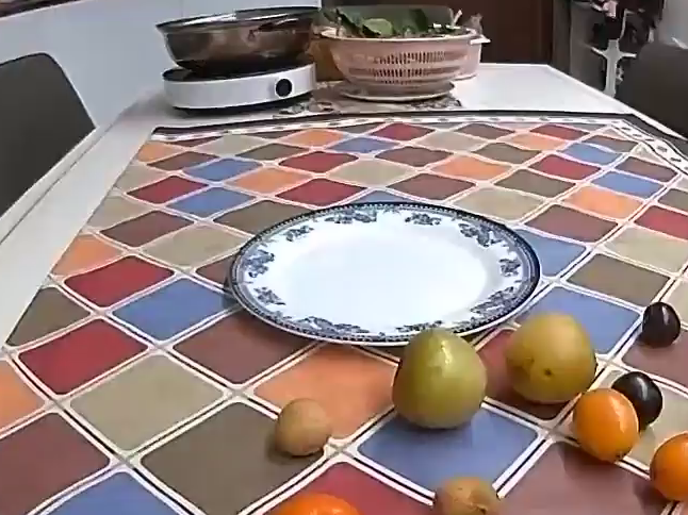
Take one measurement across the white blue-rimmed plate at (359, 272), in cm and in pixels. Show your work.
Real span: about 21.6 cm
Opposite edges: (229, 273), (539, 273)
Apparent span = 539 - 229 = 310 px
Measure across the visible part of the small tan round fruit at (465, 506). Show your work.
Real span: about 2.7 cm
Opposite edges: (433, 506), (500, 506)
Apparent span = 500 - 433 = 67 px
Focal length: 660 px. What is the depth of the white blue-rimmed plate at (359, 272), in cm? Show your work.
Distance = focal length * real span / apparent span = 660 * 21.6 / 310 = 46.0 cm
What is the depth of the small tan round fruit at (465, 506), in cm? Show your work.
Distance = focal length * real span / apparent span = 660 * 2.7 / 67 = 26.6 cm
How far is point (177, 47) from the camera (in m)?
0.940
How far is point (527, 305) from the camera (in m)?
0.420
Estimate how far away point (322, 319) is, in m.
0.404
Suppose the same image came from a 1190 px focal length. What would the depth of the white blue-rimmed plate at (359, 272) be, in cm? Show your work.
Distance = focal length * real span / apparent span = 1190 * 21.6 / 310 = 82.9 cm
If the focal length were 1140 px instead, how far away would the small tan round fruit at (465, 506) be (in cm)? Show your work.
Distance = focal length * real span / apparent span = 1140 * 2.7 / 67 = 45.9 cm
